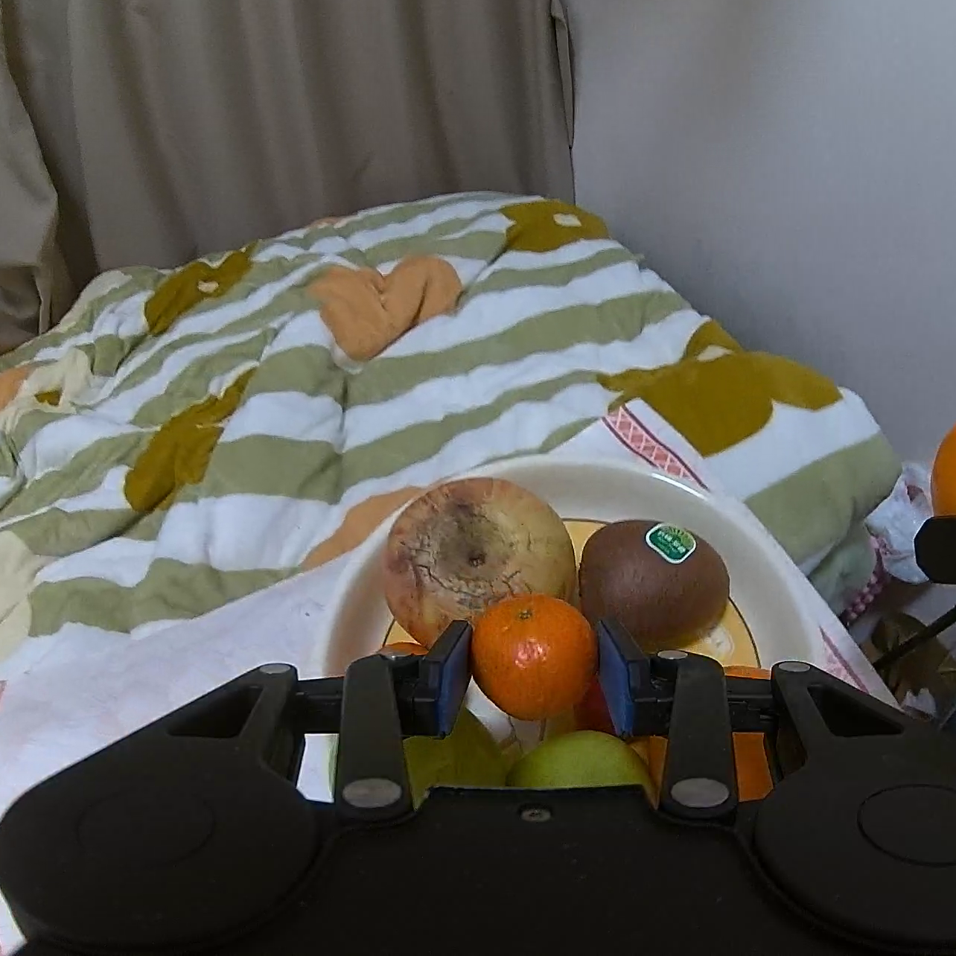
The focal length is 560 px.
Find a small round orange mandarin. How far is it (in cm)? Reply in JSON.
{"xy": [534, 657], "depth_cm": 13.5}
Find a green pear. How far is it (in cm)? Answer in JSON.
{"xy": [579, 761], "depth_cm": 15.8}
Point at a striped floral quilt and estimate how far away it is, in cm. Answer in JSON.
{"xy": [313, 376], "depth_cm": 60.0}
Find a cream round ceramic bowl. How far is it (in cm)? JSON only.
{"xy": [753, 532], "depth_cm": 23.5}
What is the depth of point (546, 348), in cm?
67.5
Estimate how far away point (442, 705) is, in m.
0.108
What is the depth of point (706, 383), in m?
0.492
